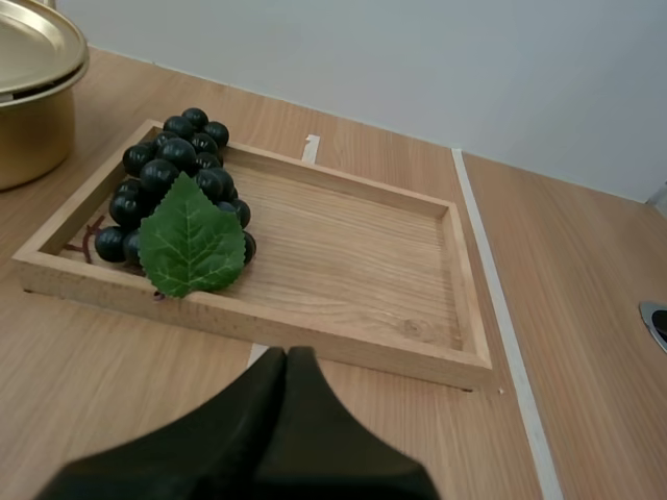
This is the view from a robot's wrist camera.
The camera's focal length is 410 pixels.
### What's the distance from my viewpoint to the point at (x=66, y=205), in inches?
9.1

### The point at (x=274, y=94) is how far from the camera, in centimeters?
45.0

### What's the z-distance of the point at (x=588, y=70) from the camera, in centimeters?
40.7

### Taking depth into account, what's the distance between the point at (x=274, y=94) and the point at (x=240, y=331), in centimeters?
31.8

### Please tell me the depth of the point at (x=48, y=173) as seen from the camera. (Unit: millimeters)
281

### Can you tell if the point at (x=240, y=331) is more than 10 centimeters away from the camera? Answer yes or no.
yes

